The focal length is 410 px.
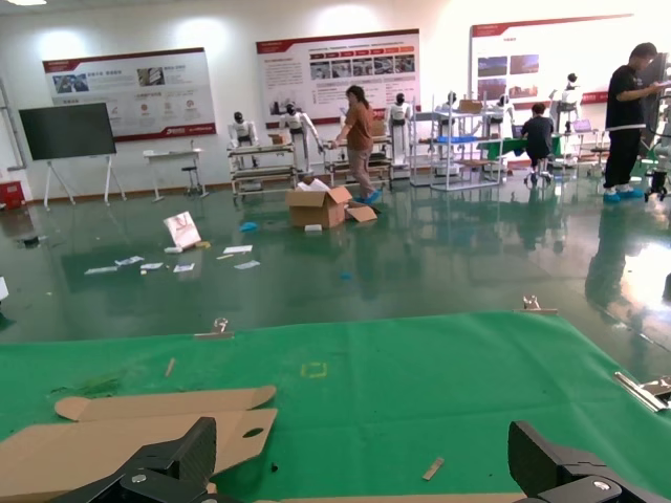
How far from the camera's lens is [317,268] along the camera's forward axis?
11.476ft

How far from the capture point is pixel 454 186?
21.079ft

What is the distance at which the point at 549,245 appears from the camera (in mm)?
3687

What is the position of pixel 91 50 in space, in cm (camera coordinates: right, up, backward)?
(-399.5, 330.7, -659.5)

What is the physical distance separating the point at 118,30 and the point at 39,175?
2.755 meters

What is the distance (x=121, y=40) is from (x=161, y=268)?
503.8cm

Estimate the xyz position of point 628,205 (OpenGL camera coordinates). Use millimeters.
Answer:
(3304, 549, -4618)

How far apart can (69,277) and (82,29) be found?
16.779 feet

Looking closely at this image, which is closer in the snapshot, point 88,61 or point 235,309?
point 235,309

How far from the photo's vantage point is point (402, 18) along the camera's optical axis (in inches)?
256.53

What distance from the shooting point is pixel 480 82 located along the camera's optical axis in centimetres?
647.6

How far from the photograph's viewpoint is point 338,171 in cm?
677.0

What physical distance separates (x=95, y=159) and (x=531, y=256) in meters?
6.910

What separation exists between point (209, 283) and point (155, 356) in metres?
2.666

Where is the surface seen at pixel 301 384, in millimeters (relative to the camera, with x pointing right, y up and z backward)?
(-53, -190, -600)

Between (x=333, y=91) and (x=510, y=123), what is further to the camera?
(x=333, y=91)

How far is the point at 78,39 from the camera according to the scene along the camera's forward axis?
653.6 cm

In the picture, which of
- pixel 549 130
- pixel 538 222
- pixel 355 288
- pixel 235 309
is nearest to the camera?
pixel 235 309

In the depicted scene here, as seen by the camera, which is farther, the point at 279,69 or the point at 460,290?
the point at 279,69

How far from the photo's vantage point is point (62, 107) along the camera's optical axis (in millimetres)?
6648

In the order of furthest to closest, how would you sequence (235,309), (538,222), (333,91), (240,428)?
(333,91) → (538,222) → (235,309) → (240,428)

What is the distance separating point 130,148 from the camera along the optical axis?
6979 millimetres

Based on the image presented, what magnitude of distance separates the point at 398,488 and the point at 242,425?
196mm
